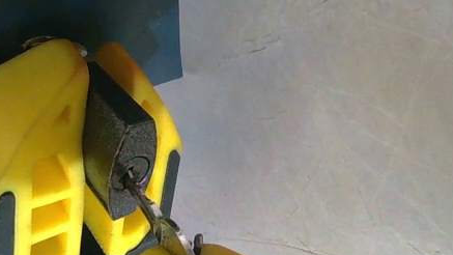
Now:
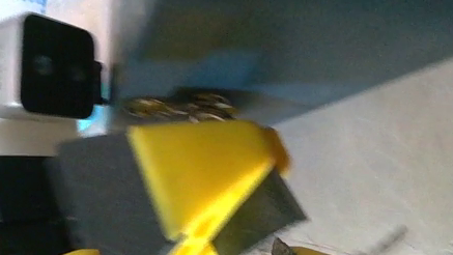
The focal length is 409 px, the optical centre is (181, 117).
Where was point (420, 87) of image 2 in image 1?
[405, 38]
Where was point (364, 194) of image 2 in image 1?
[356, 189]
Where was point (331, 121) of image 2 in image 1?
[300, 97]
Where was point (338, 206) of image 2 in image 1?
[328, 205]
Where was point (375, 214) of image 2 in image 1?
[374, 214]
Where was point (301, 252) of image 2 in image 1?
on the gripper
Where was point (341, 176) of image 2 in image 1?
[325, 167]
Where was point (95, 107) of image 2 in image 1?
out of view
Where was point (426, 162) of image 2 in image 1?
[429, 143]
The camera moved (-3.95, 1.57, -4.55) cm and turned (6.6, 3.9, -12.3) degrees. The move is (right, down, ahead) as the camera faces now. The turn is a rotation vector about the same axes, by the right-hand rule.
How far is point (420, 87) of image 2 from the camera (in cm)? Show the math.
Match in image 1: (405, 38)
Lens distortion: small
Without the rotation = (405, 38) rotated by (-6.6, -3.9, 12.3) degrees = (375, 132)
Disparity in x = 375 − 420 = -45 px
Pixels from centre = 375 − 181 = 194 px
Depth = (focal length × move right − pixels from centre × move ahead) ÷ disparity = (409 × (-3.95) − 194 × (-4.55)) ÷ (-45) = (-1615.55 − (-882.7)) ÷ (-45) = -732.85 ÷ (-45) = 16.3 cm
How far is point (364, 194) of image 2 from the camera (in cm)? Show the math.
Match in image 1: (356, 189)
Lens distortion: small
Without the rotation = (356, 189) rotated by (-6.6, -3.9, 12.3) degrees = (305, 269)
Disparity in y = 269 − 194 = 75 px
Pixels from centre = 269 − 117 = 152 px
Depth = (focal length × move down − pixels from centre × move ahead) ÷ disparity = (409 × 1.57 − 152 × (-4.55)) ÷ 75 = (642.13 − (-691.6)) ÷ 75 = 1333.73 ÷ 75 = 17.8 cm
